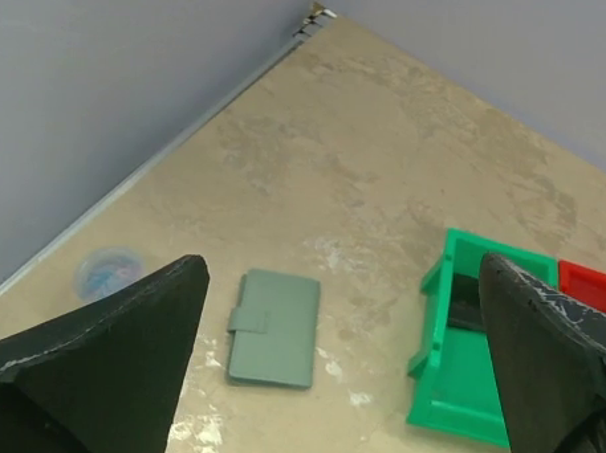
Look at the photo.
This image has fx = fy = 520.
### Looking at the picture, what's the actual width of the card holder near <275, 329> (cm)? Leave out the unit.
8.3

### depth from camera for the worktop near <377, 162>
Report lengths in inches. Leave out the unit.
25.5

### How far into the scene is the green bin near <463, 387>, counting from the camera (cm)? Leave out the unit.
51.0

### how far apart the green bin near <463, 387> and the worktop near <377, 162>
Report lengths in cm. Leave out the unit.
28.0

